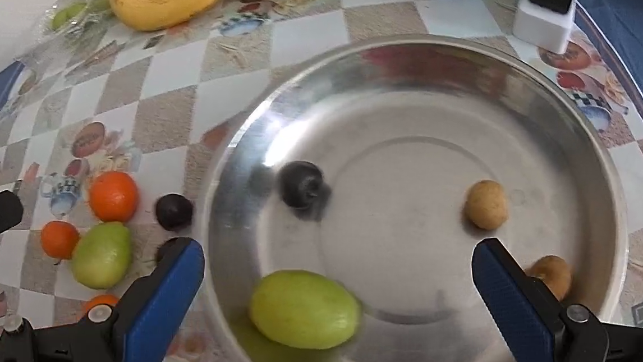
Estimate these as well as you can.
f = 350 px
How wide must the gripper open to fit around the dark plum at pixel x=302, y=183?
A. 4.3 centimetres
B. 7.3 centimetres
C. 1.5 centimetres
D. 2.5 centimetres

D

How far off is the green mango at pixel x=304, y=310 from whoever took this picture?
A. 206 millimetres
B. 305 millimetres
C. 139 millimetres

C

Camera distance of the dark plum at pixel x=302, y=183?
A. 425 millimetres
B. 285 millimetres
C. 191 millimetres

C

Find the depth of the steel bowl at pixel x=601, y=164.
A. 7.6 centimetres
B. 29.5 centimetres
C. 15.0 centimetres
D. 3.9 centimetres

C

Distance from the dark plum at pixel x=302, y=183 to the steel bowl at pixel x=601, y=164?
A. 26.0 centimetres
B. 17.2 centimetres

B

